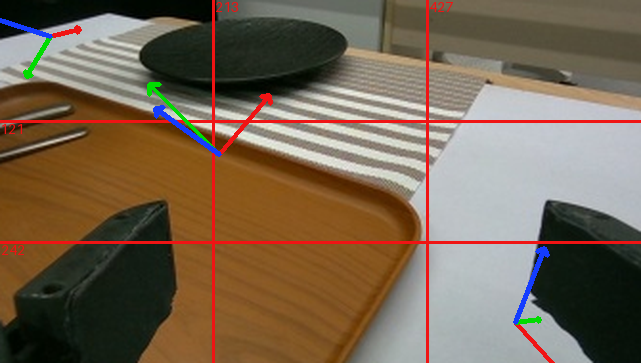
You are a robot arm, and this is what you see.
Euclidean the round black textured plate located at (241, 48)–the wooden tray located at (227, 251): 309 mm
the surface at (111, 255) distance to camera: 68 mm
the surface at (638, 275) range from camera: 71 mm
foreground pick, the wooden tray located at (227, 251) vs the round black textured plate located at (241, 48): the wooden tray
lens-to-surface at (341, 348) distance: 162 mm
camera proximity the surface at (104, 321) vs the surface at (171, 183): the surface at (104, 321)
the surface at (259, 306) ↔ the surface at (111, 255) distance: 119 mm
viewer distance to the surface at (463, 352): 164 mm
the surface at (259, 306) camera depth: 179 mm
